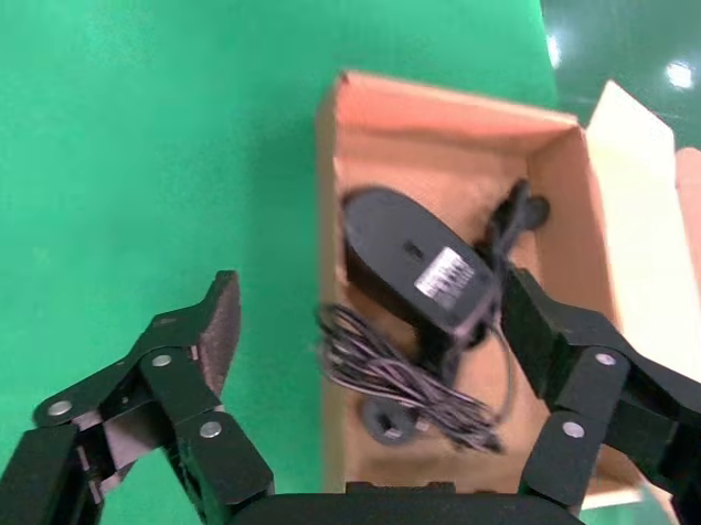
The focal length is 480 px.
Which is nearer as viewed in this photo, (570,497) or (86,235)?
(570,497)

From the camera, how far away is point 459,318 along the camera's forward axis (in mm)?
273

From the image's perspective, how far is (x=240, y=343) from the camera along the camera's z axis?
0.259 m

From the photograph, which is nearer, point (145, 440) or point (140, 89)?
point (145, 440)

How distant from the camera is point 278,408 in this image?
0.845 ft

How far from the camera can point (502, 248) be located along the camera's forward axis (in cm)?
30.9

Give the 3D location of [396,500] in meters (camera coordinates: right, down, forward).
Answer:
(0.007, 0.034, 0.069)

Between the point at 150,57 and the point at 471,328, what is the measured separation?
0.811 ft

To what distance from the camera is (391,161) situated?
1.050 ft

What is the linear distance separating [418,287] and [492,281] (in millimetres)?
48

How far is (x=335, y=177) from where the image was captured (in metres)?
0.270

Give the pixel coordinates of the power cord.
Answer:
(404,381)

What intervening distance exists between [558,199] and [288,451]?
243 mm

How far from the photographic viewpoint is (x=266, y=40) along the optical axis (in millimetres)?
317

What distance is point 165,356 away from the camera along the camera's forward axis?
0.104 m

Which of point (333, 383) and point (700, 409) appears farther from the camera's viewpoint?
point (333, 383)

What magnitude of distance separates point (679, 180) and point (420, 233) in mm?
295

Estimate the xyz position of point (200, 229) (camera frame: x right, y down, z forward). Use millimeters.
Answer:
(-84, -18, 268)
